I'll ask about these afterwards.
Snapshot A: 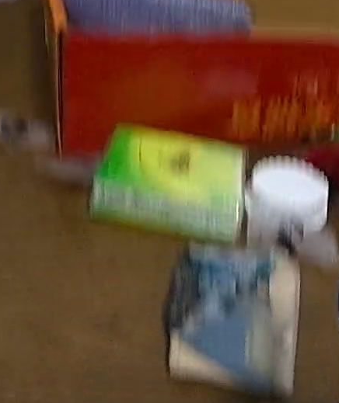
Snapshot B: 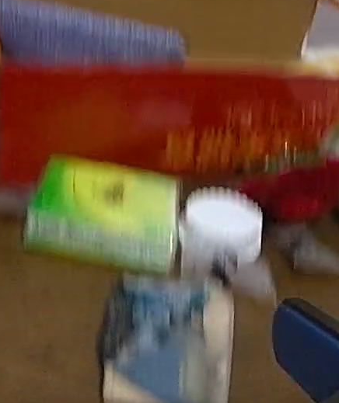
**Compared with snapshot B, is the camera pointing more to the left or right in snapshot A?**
left

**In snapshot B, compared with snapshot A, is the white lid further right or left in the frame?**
left

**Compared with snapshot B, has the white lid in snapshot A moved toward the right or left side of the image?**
right

